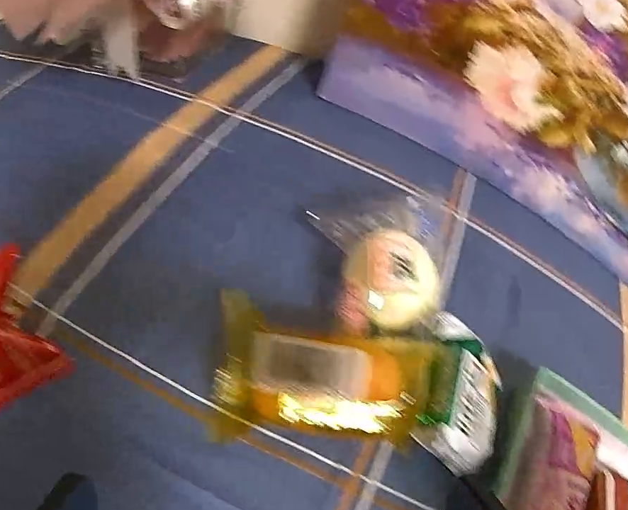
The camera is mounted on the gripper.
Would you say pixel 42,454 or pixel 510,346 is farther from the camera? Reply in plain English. Pixel 510,346 is further.
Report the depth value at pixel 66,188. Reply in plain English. Estimated at 26.7 centimeters.
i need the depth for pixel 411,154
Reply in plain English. About 37.1 centimeters from the camera.
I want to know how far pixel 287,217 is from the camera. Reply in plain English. That's 28.9 centimeters.
